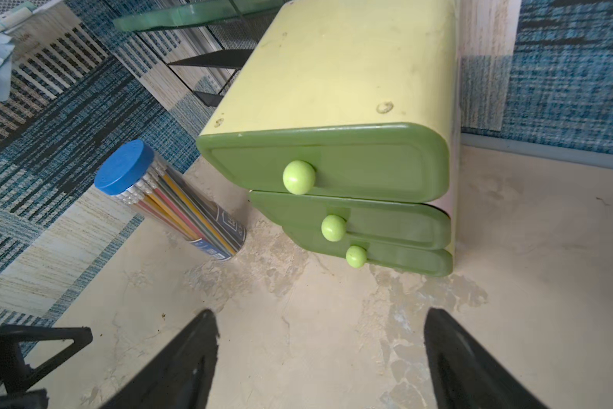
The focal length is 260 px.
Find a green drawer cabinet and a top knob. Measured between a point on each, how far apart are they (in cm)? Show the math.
Green drawer cabinet: pixel (356, 79), depth ≈ 17.1 cm
Top knob: pixel (298, 176), depth ≈ 18.2 cm
Difference in the image plane ≈ 7.1 cm
Depth difference = 18.2 - 17.1 = 1.1 cm
Distance = sqrt(difference in the image plane^2 + depth difference^2) = sqrt(7.1^2 + 1.1^2) = 7.2 cm
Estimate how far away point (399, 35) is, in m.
0.181
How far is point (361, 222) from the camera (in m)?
0.241
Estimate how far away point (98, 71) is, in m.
0.527
